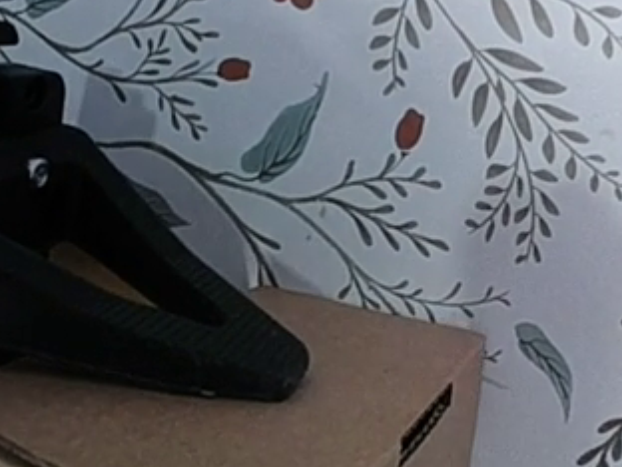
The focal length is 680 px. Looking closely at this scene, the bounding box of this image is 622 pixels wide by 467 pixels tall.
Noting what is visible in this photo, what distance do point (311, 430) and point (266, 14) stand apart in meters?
0.111

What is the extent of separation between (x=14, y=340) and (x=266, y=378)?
1.53 inches

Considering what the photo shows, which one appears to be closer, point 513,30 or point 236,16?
point 513,30

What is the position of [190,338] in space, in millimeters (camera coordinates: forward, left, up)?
(100, 18, -16)

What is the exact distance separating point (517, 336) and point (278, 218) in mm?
66

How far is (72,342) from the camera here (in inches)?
3.79

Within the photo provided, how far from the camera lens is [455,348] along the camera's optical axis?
0.437 ft

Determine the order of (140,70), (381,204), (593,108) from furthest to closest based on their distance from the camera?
(140,70), (381,204), (593,108)

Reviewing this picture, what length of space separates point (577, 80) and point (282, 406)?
96 mm

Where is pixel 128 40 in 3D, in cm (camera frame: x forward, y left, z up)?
(18.6, 5.2, 5.6)

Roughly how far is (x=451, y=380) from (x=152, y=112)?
11.2 centimetres

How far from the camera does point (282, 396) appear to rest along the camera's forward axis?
4.05 inches

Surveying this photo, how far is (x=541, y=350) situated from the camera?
149mm

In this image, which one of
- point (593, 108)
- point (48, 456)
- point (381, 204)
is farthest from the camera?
point (381, 204)

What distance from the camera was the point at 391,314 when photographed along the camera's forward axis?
6.42 inches

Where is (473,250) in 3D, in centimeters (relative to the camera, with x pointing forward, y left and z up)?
(15.4, -3.8, -0.4)

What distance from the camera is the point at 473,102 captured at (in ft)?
0.496

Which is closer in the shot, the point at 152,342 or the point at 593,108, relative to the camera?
the point at 152,342

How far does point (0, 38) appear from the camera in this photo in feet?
0.442

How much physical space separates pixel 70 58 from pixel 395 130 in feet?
0.341

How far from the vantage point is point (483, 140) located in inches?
5.96

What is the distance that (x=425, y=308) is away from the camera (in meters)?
0.160

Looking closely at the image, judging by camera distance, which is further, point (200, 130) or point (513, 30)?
point (200, 130)
